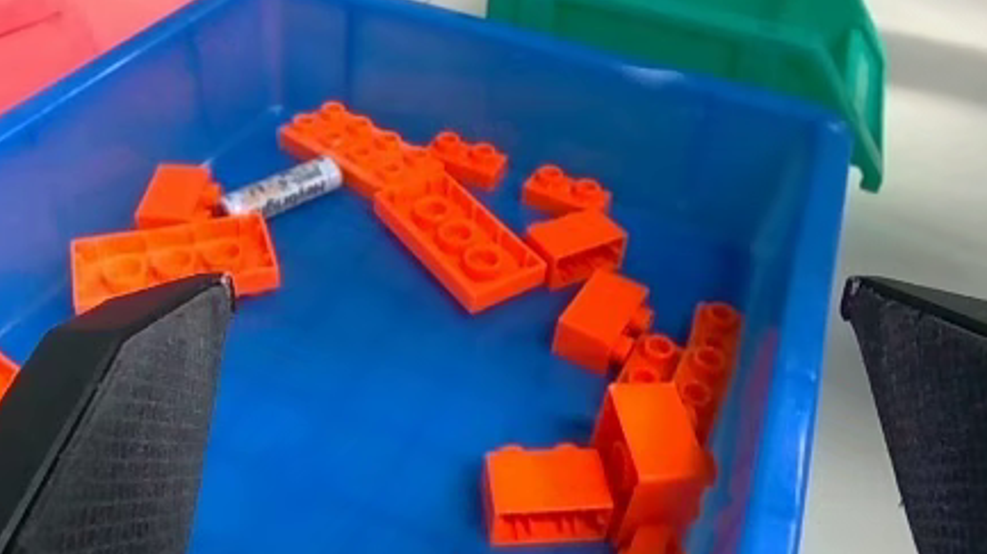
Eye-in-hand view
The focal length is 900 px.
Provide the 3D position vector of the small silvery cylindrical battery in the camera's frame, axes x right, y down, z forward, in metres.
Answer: (-0.052, -0.020, 0.319)
